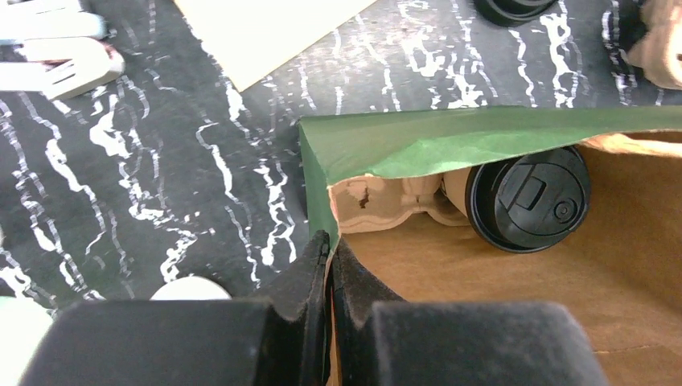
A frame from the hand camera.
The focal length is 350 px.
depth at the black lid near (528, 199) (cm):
18.6
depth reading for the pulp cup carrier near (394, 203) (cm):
29.7
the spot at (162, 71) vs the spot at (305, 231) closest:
spot at (162, 71)
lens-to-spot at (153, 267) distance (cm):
37.0
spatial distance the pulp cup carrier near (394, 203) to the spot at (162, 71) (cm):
24.2
